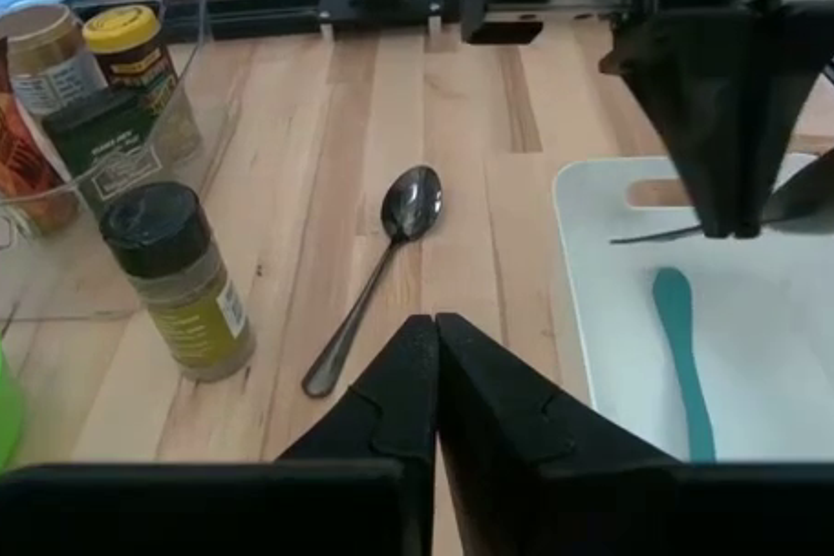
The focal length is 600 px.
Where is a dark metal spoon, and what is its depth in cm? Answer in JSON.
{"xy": [412, 205], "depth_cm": 38.1}
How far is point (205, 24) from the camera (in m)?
0.58
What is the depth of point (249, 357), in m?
0.33
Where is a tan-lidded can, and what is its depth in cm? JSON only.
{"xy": [55, 74], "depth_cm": 40.5}
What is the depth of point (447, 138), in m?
0.46
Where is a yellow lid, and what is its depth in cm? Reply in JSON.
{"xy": [123, 26], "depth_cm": 39.1}
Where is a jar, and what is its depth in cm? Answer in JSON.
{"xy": [156, 229], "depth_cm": 25.9}
